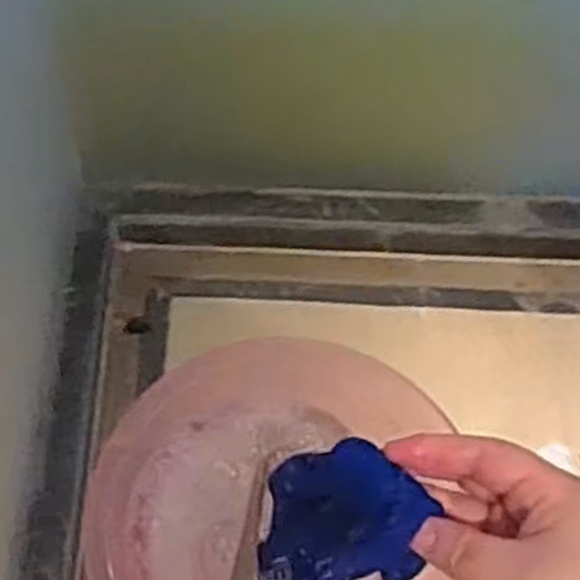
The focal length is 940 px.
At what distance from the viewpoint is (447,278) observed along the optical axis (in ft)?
6.105

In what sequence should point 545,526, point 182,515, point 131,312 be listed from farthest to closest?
point 131,312
point 182,515
point 545,526

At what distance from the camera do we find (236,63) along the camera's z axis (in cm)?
175.7

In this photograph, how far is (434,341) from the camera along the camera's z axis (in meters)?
1.718

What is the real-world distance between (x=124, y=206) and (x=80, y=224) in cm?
9.3

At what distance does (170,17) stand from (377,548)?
1.422 m

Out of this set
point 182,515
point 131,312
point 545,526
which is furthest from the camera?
point 131,312

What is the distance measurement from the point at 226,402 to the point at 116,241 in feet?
4.160

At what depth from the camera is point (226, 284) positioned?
5.890ft

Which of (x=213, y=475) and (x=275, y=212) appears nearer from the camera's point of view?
(x=213, y=475)

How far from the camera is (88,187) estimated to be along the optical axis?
1.710 m

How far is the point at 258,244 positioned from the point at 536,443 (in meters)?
0.631

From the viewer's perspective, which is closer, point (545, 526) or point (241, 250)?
point (545, 526)

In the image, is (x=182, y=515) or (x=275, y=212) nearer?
(x=182, y=515)

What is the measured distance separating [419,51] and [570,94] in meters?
0.279

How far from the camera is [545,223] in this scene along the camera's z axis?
185.4 centimetres

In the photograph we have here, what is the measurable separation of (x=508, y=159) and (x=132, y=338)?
0.778 meters

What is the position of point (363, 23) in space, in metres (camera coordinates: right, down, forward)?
(0.131, -0.483, 1.726)

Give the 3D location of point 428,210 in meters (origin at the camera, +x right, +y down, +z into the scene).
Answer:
(0.263, -0.152, 1.832)

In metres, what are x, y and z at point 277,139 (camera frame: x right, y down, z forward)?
(-0.027, -0.288, 1.812)

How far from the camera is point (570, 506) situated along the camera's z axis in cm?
42.1

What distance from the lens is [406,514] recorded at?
16.70 inches

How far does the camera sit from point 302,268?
1.842 meters
